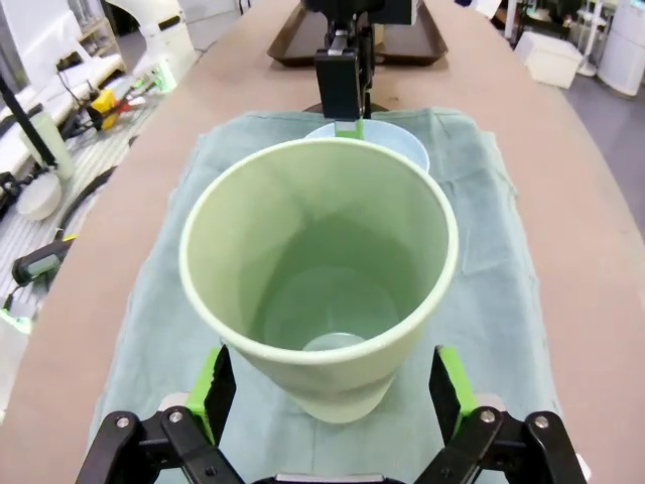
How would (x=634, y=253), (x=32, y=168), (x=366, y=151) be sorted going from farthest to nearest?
(x=634, y=253) → (x=32, y=168) → (x=366, y=151)

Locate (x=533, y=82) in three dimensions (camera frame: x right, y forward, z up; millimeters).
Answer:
(336, 471, 279)

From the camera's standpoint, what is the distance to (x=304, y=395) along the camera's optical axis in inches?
4.92

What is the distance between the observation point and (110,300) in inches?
11.92

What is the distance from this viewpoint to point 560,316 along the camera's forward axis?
0.254 metres

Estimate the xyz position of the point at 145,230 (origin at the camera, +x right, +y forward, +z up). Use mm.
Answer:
(-186, 351, 27)

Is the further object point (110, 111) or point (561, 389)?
point (110, 111)

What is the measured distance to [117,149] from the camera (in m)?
0.706

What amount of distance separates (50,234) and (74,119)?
34.4cm

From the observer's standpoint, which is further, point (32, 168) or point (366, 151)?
point (32, 168)

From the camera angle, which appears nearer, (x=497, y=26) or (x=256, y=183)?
(x=256, y=183)

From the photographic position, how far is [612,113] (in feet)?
6.133

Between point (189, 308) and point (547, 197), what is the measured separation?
1.180ft

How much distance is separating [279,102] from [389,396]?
39.8cm

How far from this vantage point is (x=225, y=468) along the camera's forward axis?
70 millimetres

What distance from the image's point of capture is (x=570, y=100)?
1.952 meters

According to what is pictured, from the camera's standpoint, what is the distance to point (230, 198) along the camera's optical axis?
12.3 centimetres

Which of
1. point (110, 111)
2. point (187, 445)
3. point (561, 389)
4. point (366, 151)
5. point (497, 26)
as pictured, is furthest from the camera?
point (497, 26)

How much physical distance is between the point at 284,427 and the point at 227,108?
0.422m

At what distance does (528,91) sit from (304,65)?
1.152ft

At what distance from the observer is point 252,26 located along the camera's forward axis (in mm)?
694

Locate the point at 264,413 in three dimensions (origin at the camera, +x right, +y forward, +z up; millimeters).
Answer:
(-40, 229, -106)

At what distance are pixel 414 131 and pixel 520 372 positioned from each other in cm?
26.2
